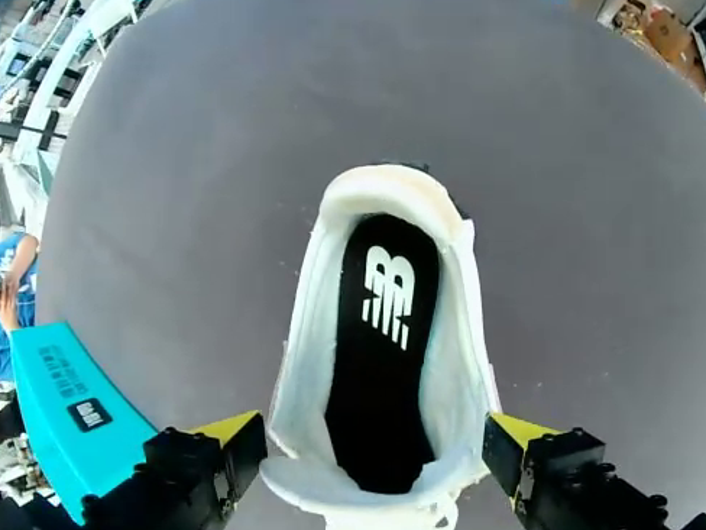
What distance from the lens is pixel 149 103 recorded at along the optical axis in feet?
1.06

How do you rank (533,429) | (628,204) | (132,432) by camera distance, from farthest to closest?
(132,432) → (628,204) → (533,429)

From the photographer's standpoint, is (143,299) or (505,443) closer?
(505,443)

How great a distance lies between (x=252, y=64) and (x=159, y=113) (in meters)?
0.15

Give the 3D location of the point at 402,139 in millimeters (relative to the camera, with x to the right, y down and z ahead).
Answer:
(37, -98, 223)

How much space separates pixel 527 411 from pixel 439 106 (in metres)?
0.25

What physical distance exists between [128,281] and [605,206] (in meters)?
0.50

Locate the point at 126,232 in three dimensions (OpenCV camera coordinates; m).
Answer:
(-0.292, -0.051, 0.315)

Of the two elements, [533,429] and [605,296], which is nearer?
[533,429]

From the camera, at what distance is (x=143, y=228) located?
0.30 meters

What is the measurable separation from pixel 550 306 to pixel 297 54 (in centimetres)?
32.4

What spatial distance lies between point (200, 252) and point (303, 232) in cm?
11.3

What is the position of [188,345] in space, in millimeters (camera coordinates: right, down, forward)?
(-169, 77, 273)

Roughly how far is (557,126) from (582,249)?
0.335 ft

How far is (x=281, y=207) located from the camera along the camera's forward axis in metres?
0.25

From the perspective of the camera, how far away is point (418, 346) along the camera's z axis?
0.17 metres

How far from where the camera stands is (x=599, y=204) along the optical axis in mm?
178

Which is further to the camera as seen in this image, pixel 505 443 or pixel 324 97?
pixel 324 97

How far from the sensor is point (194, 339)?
27.0 cm

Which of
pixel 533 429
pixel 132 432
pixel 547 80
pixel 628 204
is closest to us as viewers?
pixel 533 429

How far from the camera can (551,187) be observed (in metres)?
0.19

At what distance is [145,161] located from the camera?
0.31 m

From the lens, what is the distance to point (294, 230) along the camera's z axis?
0.798 feet
